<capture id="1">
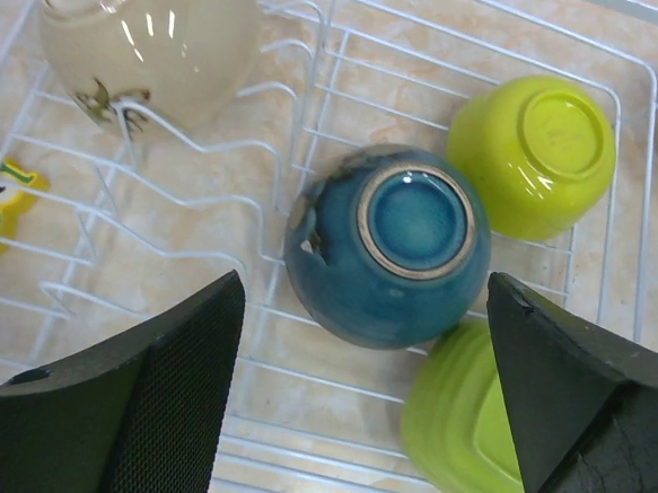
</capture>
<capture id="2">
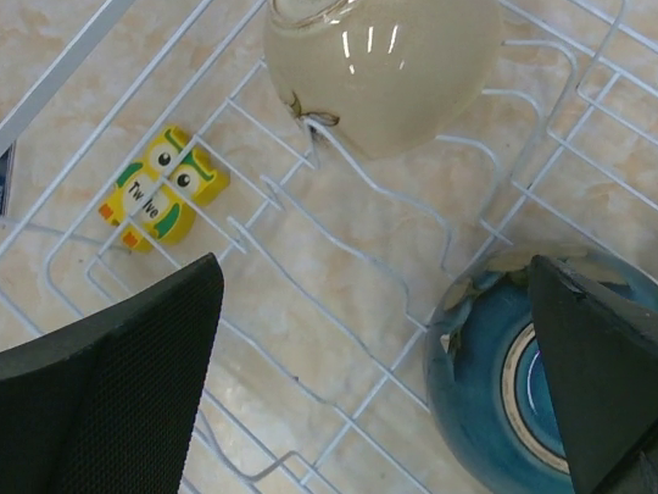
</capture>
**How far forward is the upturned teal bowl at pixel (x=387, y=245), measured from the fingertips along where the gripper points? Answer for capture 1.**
About 6.3 cm

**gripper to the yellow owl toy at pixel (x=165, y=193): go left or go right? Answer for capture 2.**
Left

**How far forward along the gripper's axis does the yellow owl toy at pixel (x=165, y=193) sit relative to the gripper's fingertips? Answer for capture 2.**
About 12.3 cm

